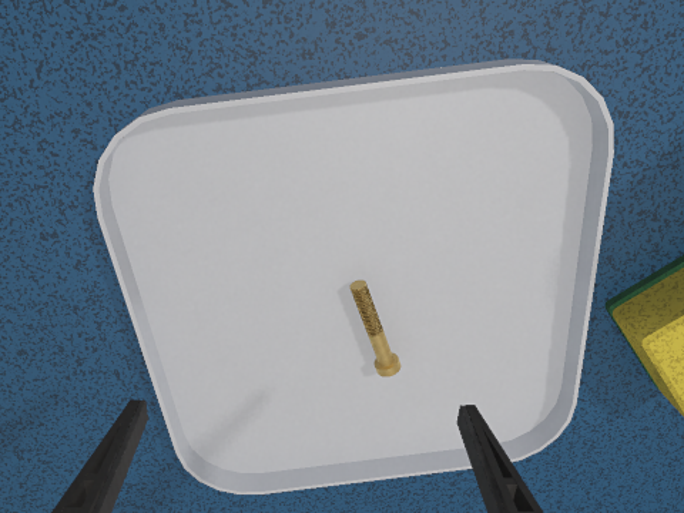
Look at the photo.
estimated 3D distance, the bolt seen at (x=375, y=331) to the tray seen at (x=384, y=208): 5.8 cm.
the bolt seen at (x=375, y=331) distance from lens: 24.5 cm.
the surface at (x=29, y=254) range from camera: 22.6 cm.
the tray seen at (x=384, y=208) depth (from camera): 22.8 cm.
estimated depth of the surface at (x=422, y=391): 27.7 cm.
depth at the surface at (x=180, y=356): 25.4 cm.
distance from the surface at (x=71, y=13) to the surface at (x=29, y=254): 10.3 cm.
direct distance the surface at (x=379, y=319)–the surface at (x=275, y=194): 7.6 cm.
